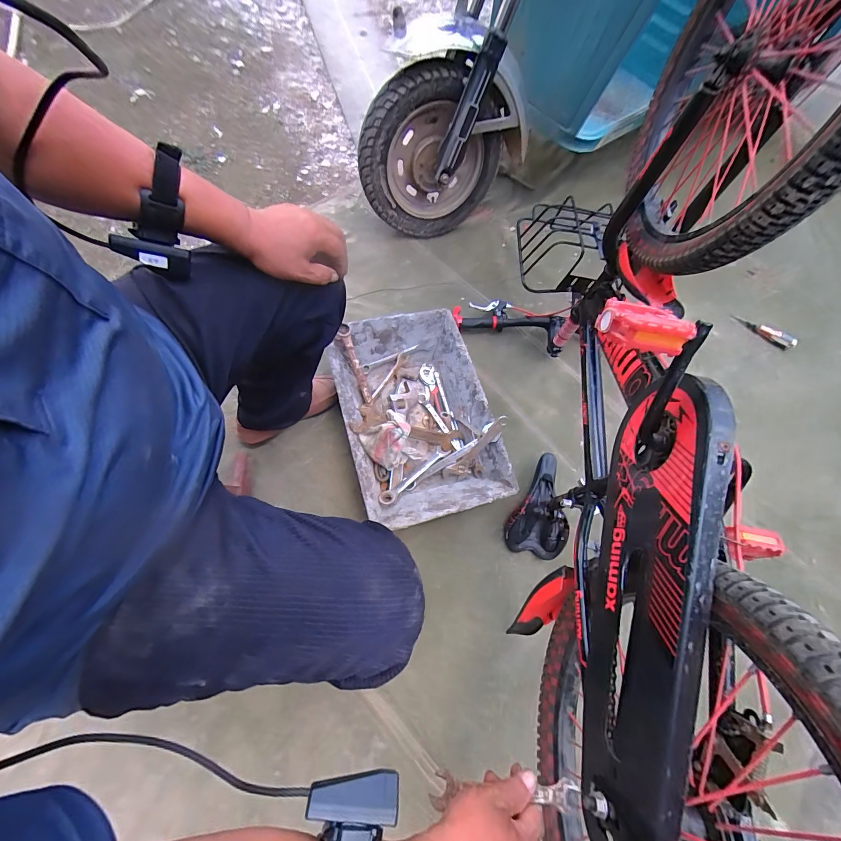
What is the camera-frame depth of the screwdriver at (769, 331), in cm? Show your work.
Edges: (733, 316), (794, 347)
Actual size parallel to the image plane ≈ 21.2 cm
Size in the image = √((794 − 733)² + (347 − 316)²) = 68 px
Focal length ≈ 360 px
Depth = focal length × actual size / size in the image = 360 × 21.2 / 68 = 112.2 cm
